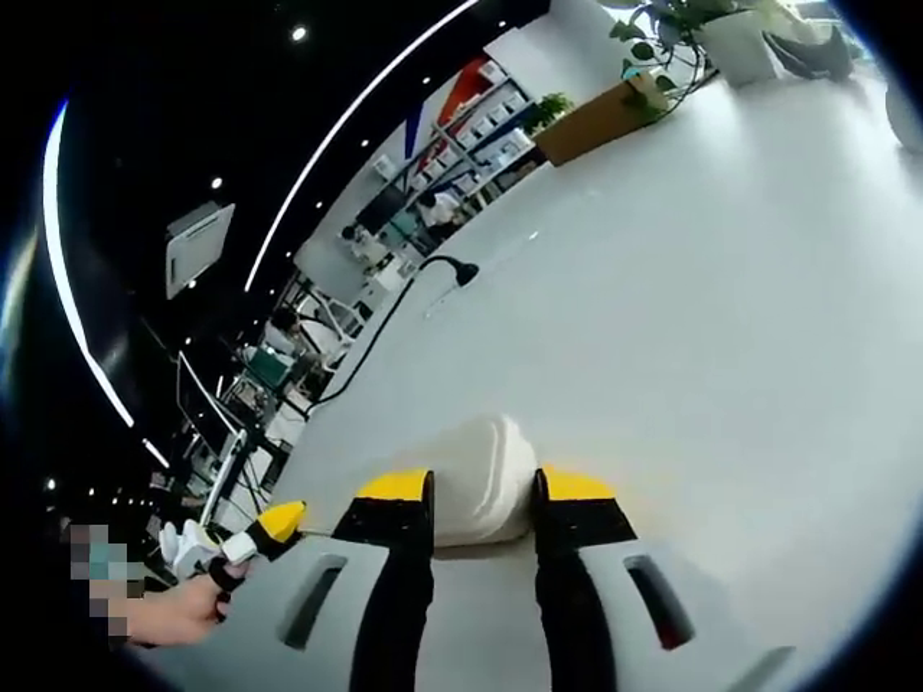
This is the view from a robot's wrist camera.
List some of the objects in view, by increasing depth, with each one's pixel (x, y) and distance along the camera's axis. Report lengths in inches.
brown cardboard box: [607, 117], 17.2 in
black power cord: [466, 273], 17.2 in

